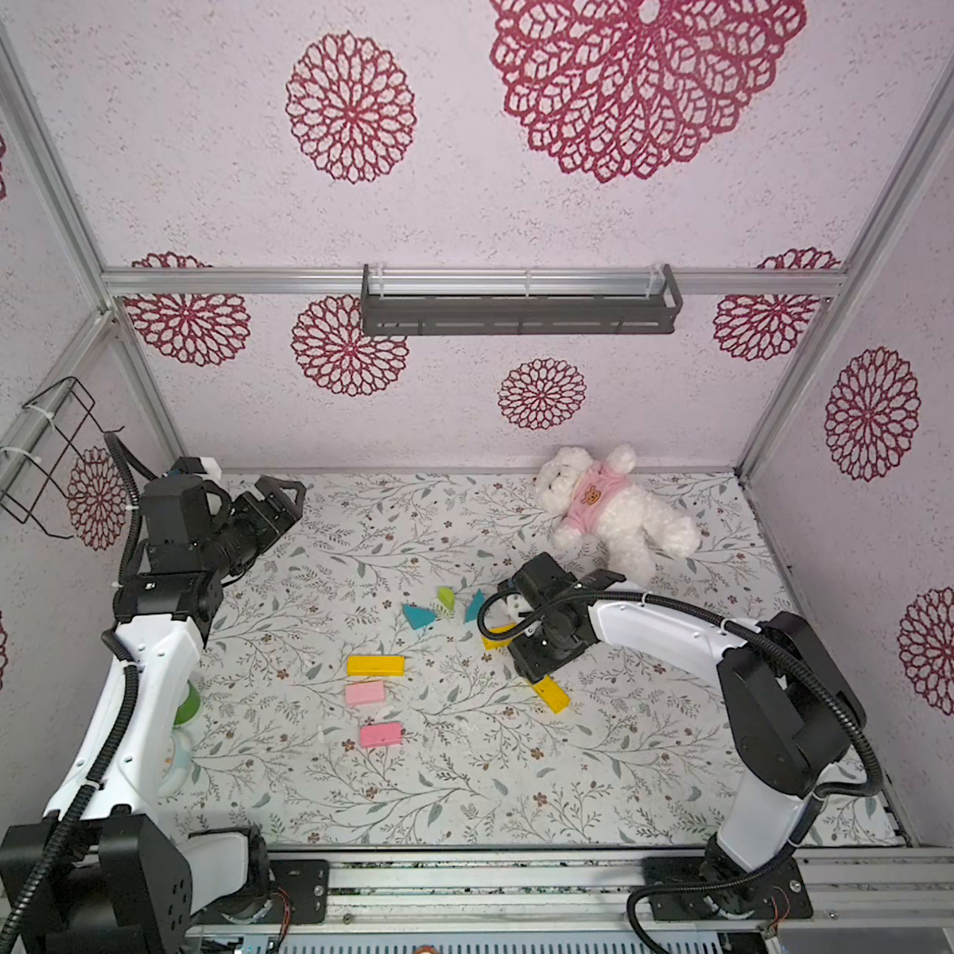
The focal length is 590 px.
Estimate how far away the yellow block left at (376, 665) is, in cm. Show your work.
Actual size ~ 10.1 cm
Endpoints: (345, 665), (408, 665)
Size in the image = 408 - 345 = 63 px
Depth = focal length * actual size / size in the image = 590 * 10.1 / 63 = 94.6 cm
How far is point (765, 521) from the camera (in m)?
1.229
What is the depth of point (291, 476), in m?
1.230
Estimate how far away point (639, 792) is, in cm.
83.8
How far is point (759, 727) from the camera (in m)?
0.492
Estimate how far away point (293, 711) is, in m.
0.912
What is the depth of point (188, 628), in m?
0.528
